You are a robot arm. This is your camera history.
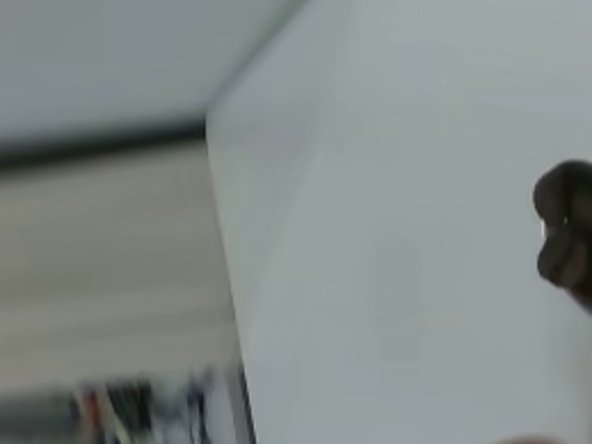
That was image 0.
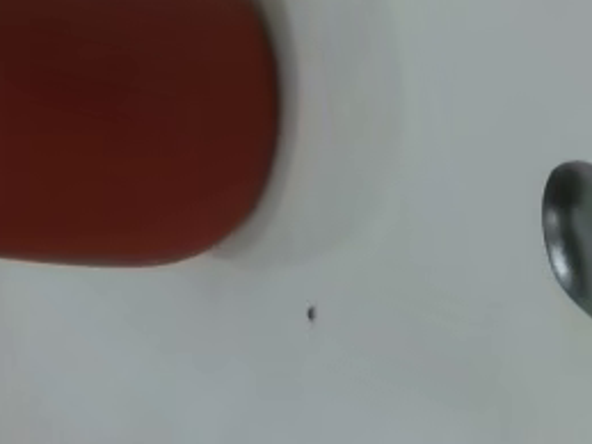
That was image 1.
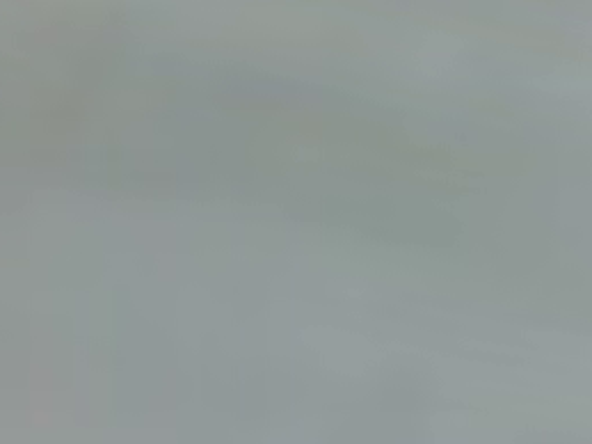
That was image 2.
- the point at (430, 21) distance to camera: 51.5 centimeters
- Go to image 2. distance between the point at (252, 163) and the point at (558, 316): 12.0 centimeters
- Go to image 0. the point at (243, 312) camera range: 98.7 centimeters
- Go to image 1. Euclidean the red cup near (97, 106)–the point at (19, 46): 2.4 centimeters
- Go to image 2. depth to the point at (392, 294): 47.7 centimeters
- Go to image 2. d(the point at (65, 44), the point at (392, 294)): 15.4 centimeters
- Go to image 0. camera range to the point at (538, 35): 48.5 centimeters
